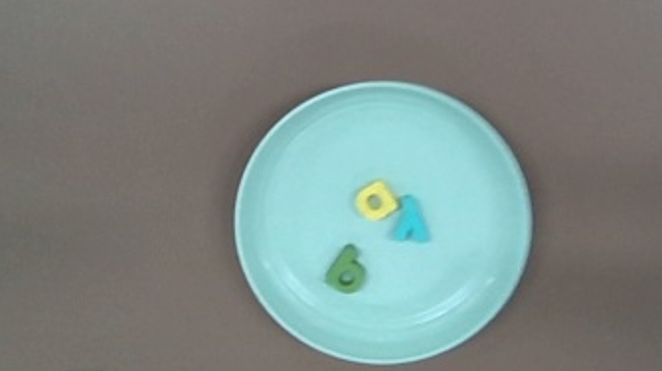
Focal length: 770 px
Width-wise, the blue plate comes in at 8 in.
By my estimate, the blue plate is 21 in from the camera.
